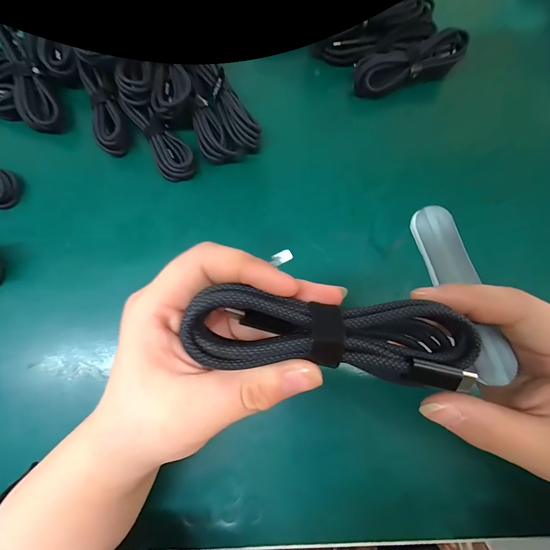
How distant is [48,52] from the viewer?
0.27 metres

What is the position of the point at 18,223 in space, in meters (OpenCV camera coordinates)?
(-0.242, -0.049, 0.265)

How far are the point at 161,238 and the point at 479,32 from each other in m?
0.49

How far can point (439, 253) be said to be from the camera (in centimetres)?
13.5

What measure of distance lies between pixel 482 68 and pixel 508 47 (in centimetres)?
3.0

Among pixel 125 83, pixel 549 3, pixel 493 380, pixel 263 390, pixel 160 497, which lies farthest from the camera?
pixel 549 3

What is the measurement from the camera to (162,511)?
20.4 cm

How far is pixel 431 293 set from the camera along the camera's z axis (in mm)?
122

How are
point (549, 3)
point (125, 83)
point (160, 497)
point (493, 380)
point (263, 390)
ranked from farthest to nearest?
1. point (549, 3)
2. point (125, 83)
3. point (160, 497)
4. point (493, 380)
5. point (263, 390)

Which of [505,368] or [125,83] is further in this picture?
[125,83]

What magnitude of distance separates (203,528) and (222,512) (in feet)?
0.06

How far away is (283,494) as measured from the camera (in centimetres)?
21.2

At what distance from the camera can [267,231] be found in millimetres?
260

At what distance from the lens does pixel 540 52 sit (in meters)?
0.33

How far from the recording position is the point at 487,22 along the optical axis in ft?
1.19

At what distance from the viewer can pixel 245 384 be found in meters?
0.10

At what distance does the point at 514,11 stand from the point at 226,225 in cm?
44.8

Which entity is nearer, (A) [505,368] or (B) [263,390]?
(B) [263,390]

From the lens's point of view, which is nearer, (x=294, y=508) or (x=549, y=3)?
(x=294, y=508)

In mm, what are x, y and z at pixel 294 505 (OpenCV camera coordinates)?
(15, 172, 210)

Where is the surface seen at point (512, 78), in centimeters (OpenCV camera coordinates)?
(29.5, -24.4, 34.9)

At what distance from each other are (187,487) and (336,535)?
0.374 feet

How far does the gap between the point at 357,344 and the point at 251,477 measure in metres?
0.17
